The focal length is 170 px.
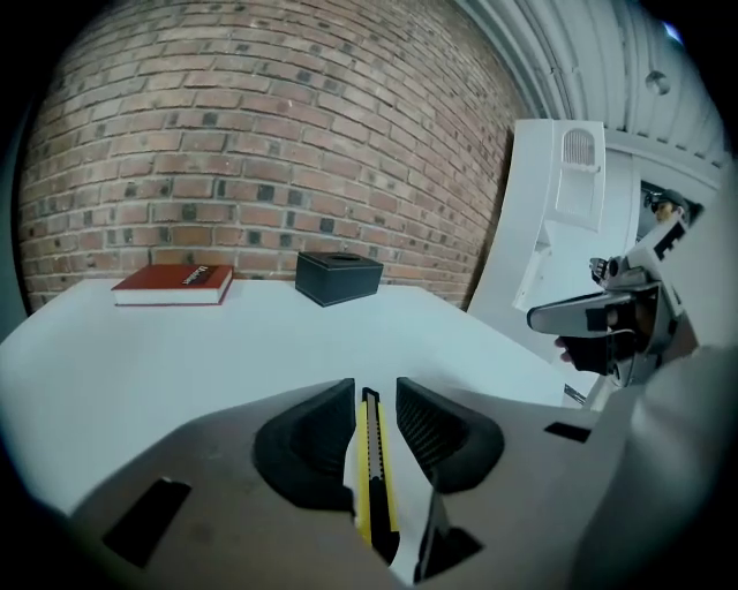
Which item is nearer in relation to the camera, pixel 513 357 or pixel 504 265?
pixel 513 357

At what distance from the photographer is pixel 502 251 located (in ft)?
2.75

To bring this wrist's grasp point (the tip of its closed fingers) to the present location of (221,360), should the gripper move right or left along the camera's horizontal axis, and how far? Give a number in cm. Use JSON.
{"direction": "left", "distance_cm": 19.6}

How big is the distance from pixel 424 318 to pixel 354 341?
0.22 metres

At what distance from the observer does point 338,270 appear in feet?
1.16

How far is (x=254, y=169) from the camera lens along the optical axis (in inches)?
12.48

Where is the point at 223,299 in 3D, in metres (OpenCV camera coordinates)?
(-0.299, 0.008, 0.287)

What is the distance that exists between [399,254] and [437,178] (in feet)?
1.15

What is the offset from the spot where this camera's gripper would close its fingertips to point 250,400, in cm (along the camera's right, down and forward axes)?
(-13.4, 5.6, 3.2)

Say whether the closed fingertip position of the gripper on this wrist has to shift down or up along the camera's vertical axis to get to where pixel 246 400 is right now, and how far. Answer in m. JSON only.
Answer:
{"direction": "down", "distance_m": 0.056}

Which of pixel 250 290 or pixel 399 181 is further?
pixel 399 181

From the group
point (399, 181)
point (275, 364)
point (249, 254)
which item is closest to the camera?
point (275, 364)

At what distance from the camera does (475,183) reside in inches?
28.15

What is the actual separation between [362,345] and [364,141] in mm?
551

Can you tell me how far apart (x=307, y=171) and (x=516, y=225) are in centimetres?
103.4

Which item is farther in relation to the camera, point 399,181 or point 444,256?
point 444,256

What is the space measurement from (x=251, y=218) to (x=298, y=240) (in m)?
0.13

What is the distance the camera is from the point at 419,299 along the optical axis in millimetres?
577

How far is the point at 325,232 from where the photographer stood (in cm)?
47.8

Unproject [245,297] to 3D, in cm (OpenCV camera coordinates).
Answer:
(-26.9, 0.7, 32.1)

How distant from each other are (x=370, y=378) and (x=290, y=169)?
494 millimetres

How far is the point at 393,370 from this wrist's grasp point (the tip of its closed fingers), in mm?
144

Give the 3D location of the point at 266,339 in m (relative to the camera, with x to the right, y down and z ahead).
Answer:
(-0.157, 0.067, 0.233)

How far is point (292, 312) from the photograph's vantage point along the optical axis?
1.044ft

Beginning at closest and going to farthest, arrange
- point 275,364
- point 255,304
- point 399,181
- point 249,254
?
point 275,364
point 255,304
point 249,254
point 399,181

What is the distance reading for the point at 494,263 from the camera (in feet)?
2.90

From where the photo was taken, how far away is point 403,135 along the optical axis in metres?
0.45
